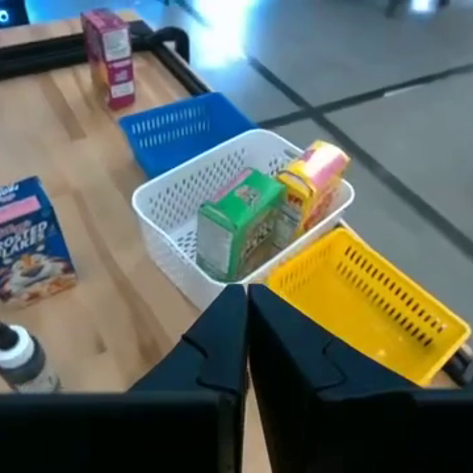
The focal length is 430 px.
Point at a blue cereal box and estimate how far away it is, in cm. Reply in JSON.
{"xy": [8, 224], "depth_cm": 34.4}
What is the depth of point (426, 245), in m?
1.59
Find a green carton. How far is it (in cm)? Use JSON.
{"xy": [235, 218], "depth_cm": 34.2}
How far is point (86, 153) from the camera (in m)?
0.58
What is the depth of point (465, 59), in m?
2.55
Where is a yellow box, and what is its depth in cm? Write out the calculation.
Pixel: (312, 175)
Opposite edges: (278, 248), (325, 142)
Apparent size = √((325 - 278)² + (248 - 142)²) = 116 px
Real size ≈ 11.0 cm
Distance from the camera = focal length × real size / apparent size = 430 × 11.0 / 116 = 40.8 cm
